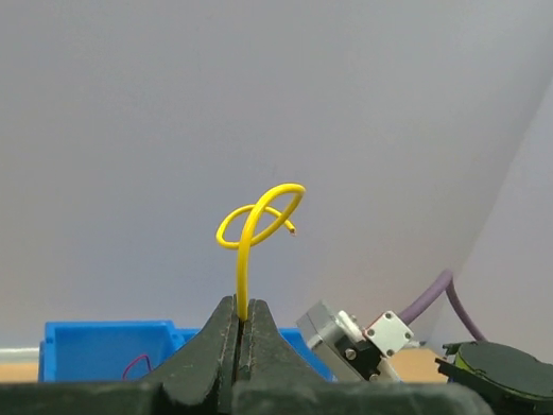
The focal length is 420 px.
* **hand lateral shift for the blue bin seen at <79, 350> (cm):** left 21.7
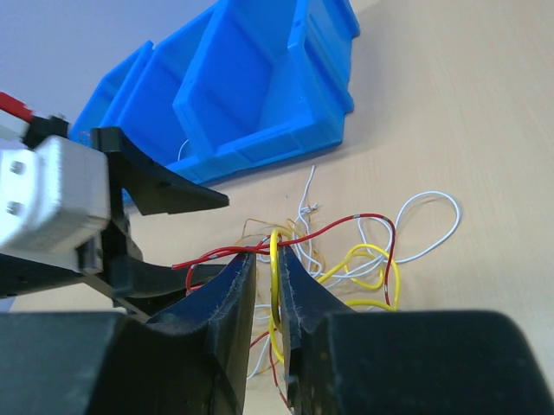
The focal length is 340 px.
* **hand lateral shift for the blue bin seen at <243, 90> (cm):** left 3.9
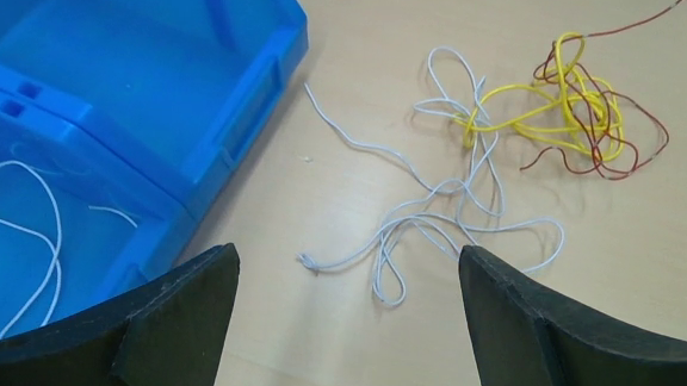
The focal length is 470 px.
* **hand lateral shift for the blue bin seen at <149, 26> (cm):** left 16.5
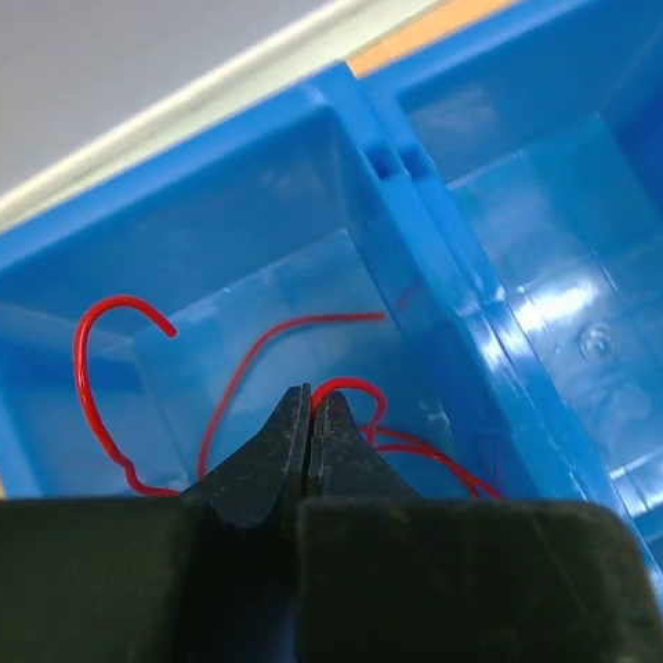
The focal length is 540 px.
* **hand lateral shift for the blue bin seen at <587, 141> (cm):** right 13.9
